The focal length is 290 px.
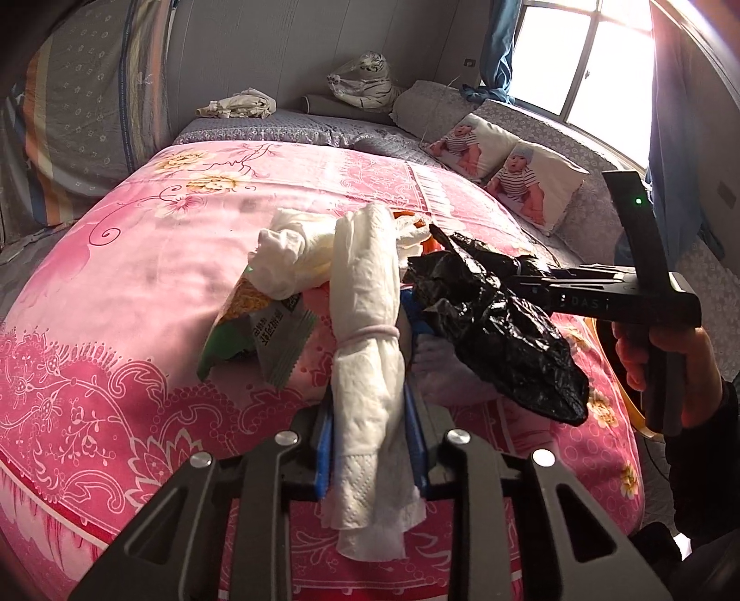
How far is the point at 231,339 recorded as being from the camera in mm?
145

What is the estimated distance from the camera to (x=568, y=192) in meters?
0.884

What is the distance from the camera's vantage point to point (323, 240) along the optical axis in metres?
0.141

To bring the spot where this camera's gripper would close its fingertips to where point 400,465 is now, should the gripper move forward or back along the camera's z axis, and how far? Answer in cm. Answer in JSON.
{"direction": "back", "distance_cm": 3.7}

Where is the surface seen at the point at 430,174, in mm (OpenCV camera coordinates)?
(120, -276, 504)

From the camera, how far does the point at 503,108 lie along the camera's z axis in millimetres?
1207

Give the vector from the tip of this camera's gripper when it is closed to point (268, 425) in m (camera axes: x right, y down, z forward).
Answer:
(-0.056, 0.027, 0.012)

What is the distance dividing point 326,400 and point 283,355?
0.058m

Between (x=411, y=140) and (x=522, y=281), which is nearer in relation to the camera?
(x=522, y=281)

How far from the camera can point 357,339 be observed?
4.35 inches

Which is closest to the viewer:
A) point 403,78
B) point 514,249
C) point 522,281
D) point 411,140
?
point 522,281

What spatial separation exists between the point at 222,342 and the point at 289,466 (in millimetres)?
99

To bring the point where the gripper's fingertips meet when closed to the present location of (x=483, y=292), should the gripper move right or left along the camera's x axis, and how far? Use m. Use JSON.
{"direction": "right", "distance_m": 0.059}

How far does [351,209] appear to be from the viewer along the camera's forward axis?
0.337m

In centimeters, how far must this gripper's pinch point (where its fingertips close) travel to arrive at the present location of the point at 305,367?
6.3

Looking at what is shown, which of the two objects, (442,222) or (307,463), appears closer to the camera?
(307,463)

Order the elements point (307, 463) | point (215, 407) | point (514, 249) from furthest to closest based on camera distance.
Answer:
point (514, 249) > point (215, 407) > point (307, 463)

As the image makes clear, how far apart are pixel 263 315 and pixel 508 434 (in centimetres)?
17.7

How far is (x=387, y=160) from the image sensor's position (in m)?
0.508

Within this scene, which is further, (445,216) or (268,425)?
(445,216)

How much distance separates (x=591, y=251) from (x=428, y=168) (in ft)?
2.887

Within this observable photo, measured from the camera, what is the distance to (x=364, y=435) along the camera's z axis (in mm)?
89

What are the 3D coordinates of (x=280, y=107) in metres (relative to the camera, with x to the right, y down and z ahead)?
(-0.695, -1.595, 1.689)

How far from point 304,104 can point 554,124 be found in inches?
66.34

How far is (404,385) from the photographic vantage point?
0.109 metres

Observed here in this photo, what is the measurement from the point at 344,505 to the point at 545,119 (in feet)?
5.969

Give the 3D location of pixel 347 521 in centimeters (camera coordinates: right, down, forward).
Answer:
(-0.8, 6.8, 7.5)
